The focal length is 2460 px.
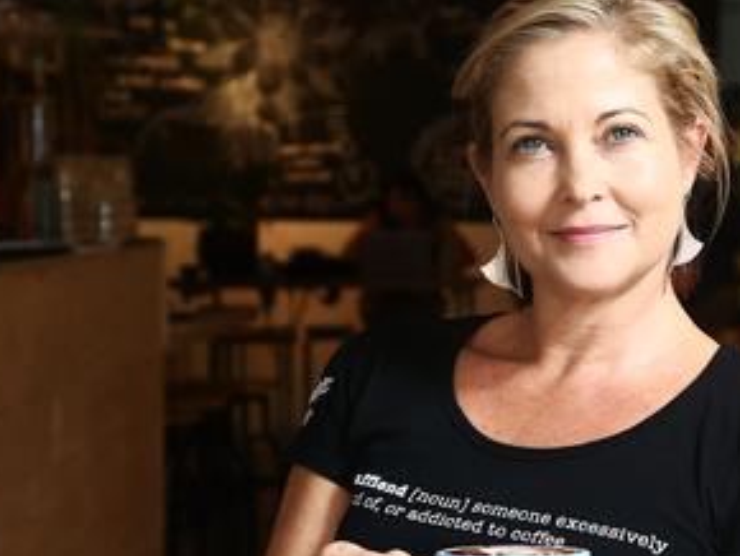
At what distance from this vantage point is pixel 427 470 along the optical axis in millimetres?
1956

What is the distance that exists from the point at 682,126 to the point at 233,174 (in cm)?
1259

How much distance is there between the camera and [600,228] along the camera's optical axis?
1.89 m

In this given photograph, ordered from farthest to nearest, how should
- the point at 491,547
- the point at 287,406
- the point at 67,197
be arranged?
the point at 287,406, the point at 67,197, the point at 491,547

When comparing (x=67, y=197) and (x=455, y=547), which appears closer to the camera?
(x=455, y=547)

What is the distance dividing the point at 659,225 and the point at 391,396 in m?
0.28

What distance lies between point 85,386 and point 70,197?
2.39 feet

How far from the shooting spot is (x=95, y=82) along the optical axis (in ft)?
49.2

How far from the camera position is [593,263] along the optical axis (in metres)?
1.91

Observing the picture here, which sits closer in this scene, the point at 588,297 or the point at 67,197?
the point at 588,297

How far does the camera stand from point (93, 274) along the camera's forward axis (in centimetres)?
731

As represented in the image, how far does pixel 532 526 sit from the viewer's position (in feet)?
6.07

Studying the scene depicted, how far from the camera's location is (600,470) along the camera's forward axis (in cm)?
189

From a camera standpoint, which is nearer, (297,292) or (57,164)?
(57,164)

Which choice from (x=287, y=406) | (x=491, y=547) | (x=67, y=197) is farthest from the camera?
(x=287, y=406)

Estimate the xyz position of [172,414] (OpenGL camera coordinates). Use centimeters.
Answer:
(-74, -51, -918)

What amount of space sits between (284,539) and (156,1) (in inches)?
265

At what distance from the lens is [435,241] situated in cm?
1311

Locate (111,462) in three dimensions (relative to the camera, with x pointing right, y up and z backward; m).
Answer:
(-0.78, -0.56, -7.47)

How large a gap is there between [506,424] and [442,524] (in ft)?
0.38

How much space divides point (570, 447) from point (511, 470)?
0.05m

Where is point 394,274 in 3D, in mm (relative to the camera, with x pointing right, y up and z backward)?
(125, 19, -12737)

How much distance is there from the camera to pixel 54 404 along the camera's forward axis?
681cm
